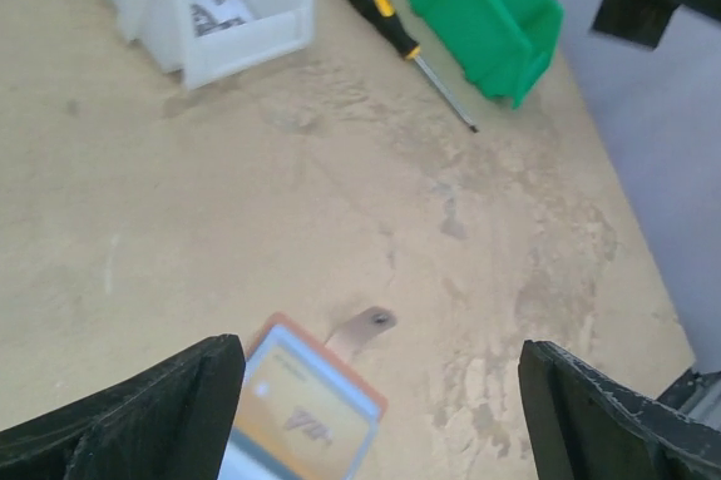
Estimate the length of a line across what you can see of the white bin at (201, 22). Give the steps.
Physical span ≈ 13.1 cm
Endpoints: (118, 22), (312, 22)
Span in the image = 312 - 118 = 194 px
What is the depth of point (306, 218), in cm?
39.6
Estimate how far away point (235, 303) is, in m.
0.341
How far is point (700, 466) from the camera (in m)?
0.065
